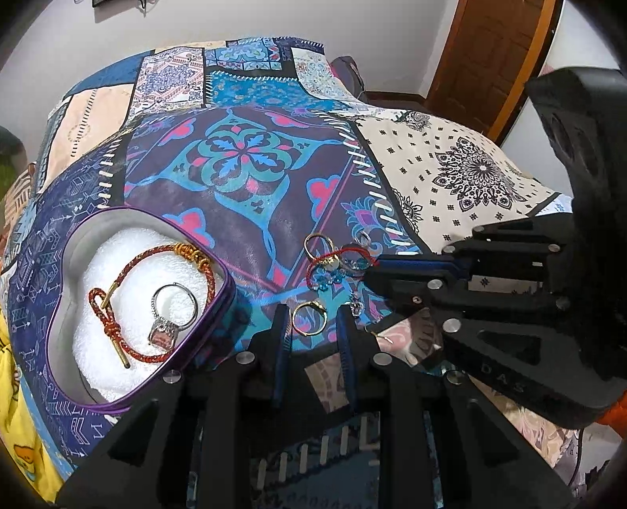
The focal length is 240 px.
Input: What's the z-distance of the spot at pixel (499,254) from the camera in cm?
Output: 9.8
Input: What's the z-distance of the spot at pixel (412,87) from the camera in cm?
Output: 161.7
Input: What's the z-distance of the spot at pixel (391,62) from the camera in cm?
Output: 132.9
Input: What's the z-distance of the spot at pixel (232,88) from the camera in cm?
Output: 39.1
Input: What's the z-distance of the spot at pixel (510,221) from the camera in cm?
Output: 10.6
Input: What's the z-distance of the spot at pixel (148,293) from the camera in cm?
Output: 8.9
